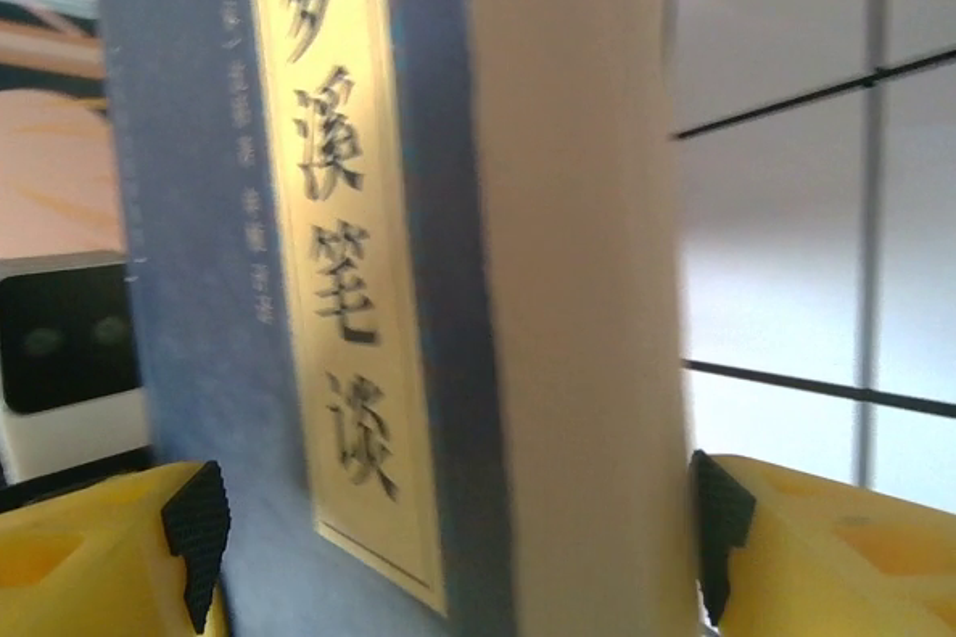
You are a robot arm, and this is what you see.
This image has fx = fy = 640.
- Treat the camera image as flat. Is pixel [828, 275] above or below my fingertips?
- Above
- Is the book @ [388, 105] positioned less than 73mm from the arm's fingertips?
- Yes
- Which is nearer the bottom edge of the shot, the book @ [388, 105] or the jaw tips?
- The jaw tips
